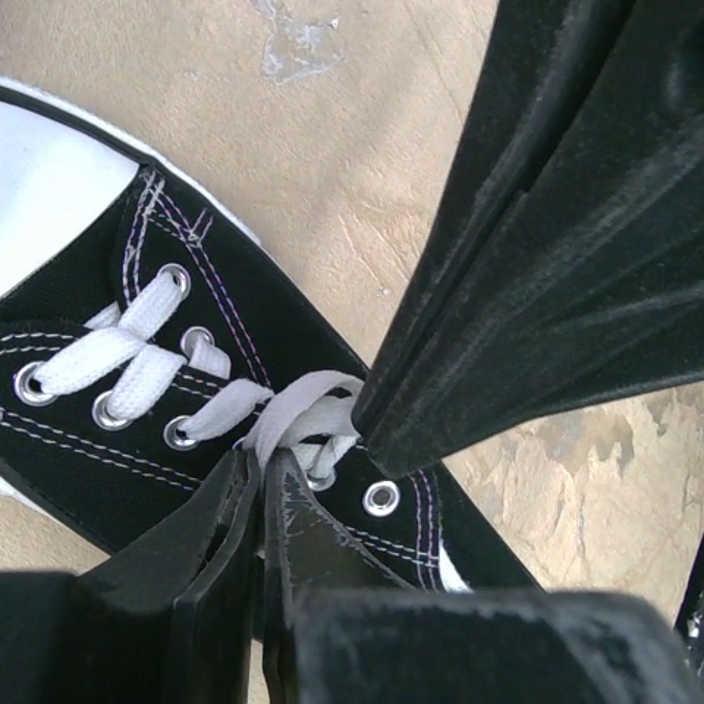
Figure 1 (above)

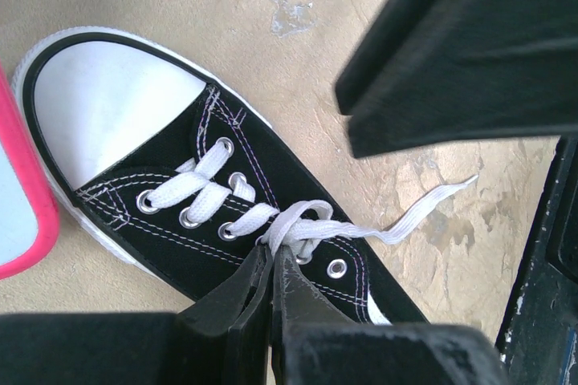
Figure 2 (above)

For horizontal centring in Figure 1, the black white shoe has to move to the right.
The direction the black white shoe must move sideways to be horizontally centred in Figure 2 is right.
